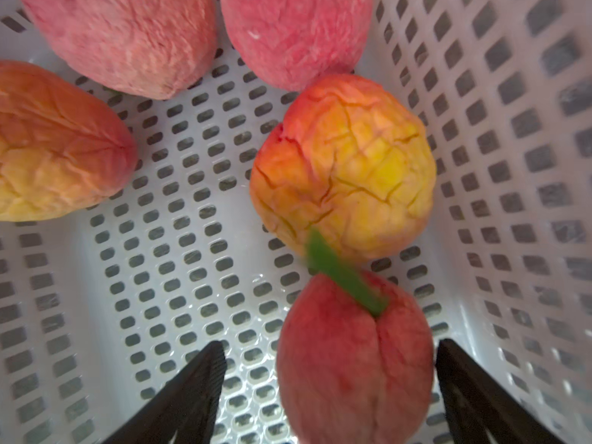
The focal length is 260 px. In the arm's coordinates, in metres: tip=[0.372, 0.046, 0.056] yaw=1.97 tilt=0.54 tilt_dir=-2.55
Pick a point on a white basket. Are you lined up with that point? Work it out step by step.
White basket: at (558, 186)
Where the gripper would land: (328, 357)
Offset right in the image ≈ 0.066 m
Offset up in the image ≈ 0.057 m
Image right, in the arm's axes = (cos(yaw), sin(yaw)) = (cos(1.97), sin(1.97)) = (-0.389, 0.921)
Image up, in the arm's axes = (-sin(yaw), cos(yaw)) = (-0.921, -0.389)
Move = offset right * image right + offset up * image up = 0.066 * (-0.389, 0.921) + 0.057 * (-0.921, -0.389) = (-0.078, 0.039) m
Target = tip + move = (0.372, 0.046) + (-0.078, 0.039) = (0.294, 0.085) m
Length of the move = sqrt((-0.078)^2 + 0.039^2) = 0.087 m
Lined up (within 0.02 m)? 0.087 >= 0.02, so no
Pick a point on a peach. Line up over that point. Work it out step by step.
Peach: at (355, 359)
Where the gripper would land: (328, 357)
Offset right in the image ≈ 0.010 m
Offset up in the image ≈ 0.009 m
Image right, in the arm's axes = (cos(yaw), sin(yaw)) = (cos(1.97), sin(1.97)) = (-0.389, 0.921)
Image up, in the arm's axes = (-sin(yaw), cos(yaw)) = (-0.921, -0.389)
Move = offset right * image right + offset up * image up = 0.010 * (-0.389, 0.921) + 0.009 * (-0.921, -0.389) = (-0.012, 0.006) m
Target = tip + move = (0.372, 0.046) + (-0.012, 0.006) = (0.360, 0.052) m
Length of the move = sqrt((-0.012)^2 + 0.006^2) = 0.013 m
Lined up before the move (within 0.02 m)? 0.013 < 0.02, so yes
